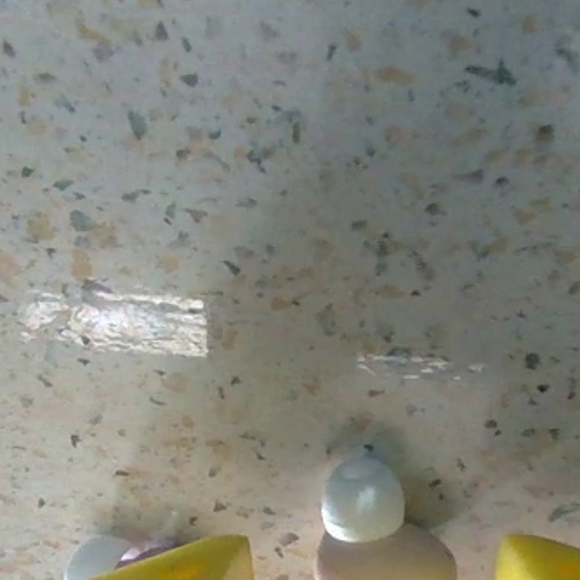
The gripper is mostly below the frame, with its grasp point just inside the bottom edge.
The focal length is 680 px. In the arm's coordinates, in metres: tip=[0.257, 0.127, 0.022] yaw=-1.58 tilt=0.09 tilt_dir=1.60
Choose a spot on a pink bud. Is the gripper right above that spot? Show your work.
Pink bud: pixel (389, 577)
Going straight down, the gripper lands at: (372, 570)
Offset right in the picture ≈ 0.003 m
Offset up in the picture ≈ 0.002 m
Picture right, in the arm's axes = (cos(yaw), sin(yaw)) = (cos(-1.58), sin(-1.58)) = (-0.009, -1.000)
Picture up, in the arm's axes = (-sin(yaw), cos(yaw)) = (1.000, -0.009)
Move = offset right × picture right + offset up × picture up = 0.003 × (-0.009, -1.000) + 0.002 × (1.000, -0.009) = (0.002, -0.003) m
New position = tip + move = (0.257, 0.127) + (0.002, -0.003) = (0.259, 0.124) m
Length of the move = √(0.002² + (-0.003)²) = 0.004 m
Lined up (within 0.02 m)? 0.004 < 0.02, so yes
